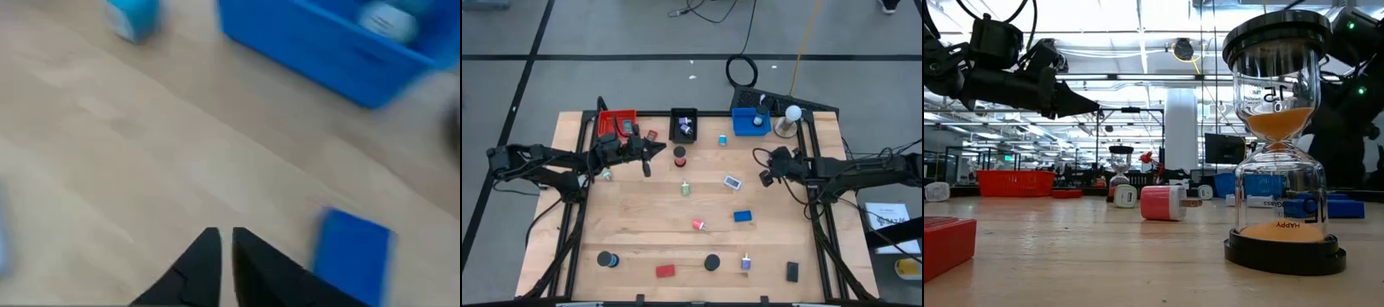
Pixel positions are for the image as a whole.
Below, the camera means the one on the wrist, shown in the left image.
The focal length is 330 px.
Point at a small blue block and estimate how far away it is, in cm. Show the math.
Location: (354, 252)
Edges: (314, 247), (389, 266)
Size in pixels = √((389 - 314)² + (266 - 247)²) = 77 px
True size ≈ 3.8 cm
Depth = focal length × true size / size in pixels = 330 × 3.8 / 77 = 16.3 cm
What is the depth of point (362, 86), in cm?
19.8
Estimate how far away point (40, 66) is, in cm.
23.8
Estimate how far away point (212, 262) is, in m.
0.078
